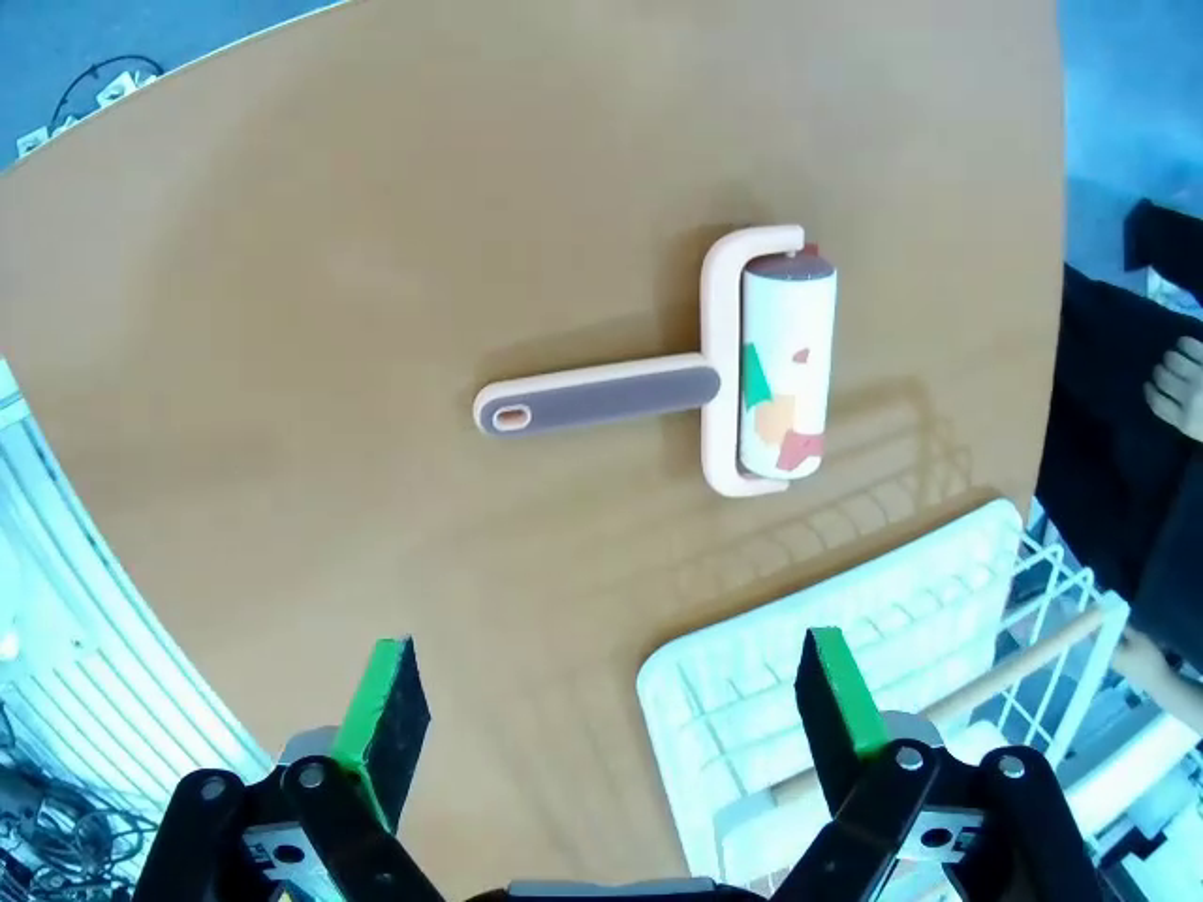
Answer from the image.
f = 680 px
> How far should the jaws open to grab the roll at <786, 286> (mm)?
Around 42 millimeters
> Please compute the straight-line distance between the lint roller at <758, 376> and the roll at <786, 286>. (Unit: mm)
Around 46 millimeters
